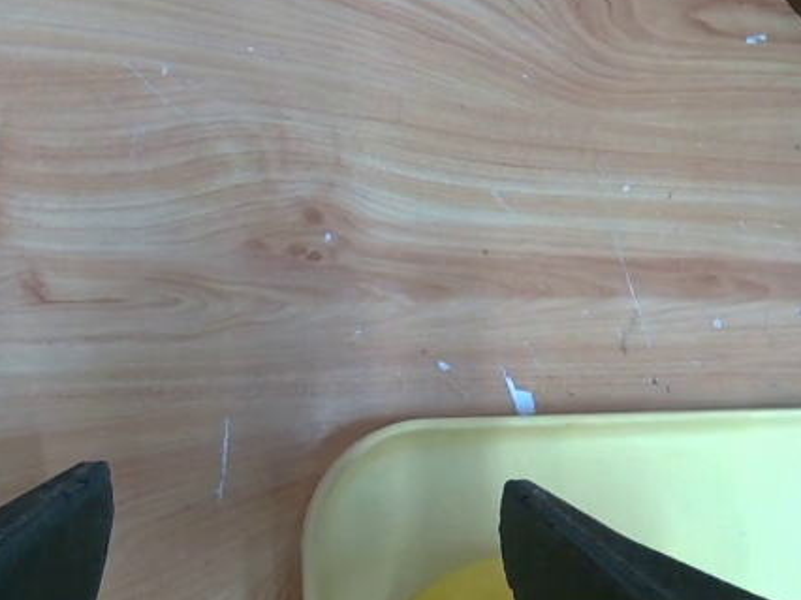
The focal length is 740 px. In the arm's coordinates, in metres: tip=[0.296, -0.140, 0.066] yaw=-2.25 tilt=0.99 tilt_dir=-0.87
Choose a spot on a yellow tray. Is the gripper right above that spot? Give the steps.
Yellow tray: pixel (773, 501)
Where the gripper would land: (250, 482)
Gap right in the picture ≈ 0.182 m
Gap up in the picture ≈ -0.004 m
Picture right, in the arm's axes = (cos(yaw), sin(yaw)) = (cos(-2.25), sin(-2.25)) = (-0.628, -0.778)
Picture up, in the arm's axes = (-sin(yaw), cos(yaw)) = (0.778, -0.628)
Move = gap right × picture right + gap up × picture up = 0.182 × (-0.628, -0.778) + (-0.004) × (0.778, -0.628) = (-0.117, -0.139) m
Goal = tip + move = (0.296, -0.140) + (-0.117, -0.139) = (0.179, -0.279) m
Distance to move = √((-0.117)² + (-0.139)²) = 0.182 m
Lined up (within 0.02 m)? 0.182 ≥ 0.02, so no
